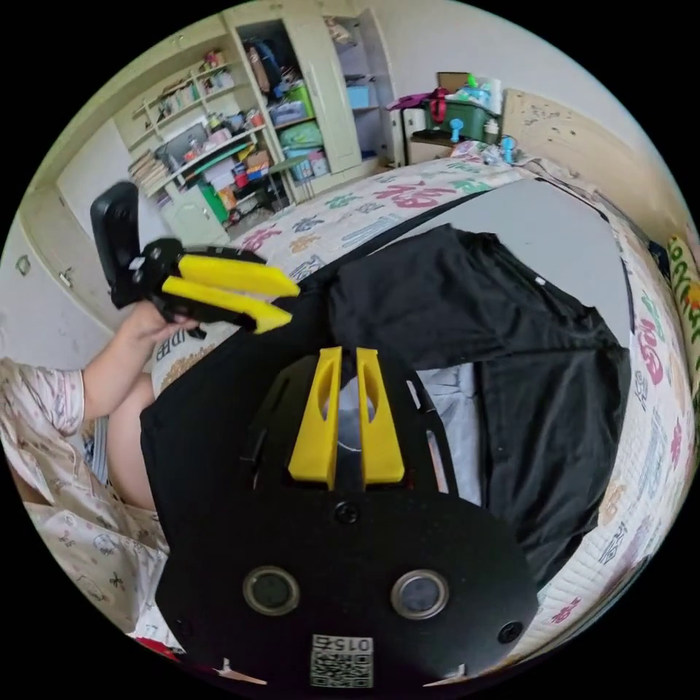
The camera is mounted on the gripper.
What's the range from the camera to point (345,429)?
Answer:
~251mm
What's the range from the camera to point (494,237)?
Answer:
~362mm
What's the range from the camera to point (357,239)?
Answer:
~501mm
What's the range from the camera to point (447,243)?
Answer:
~383mm
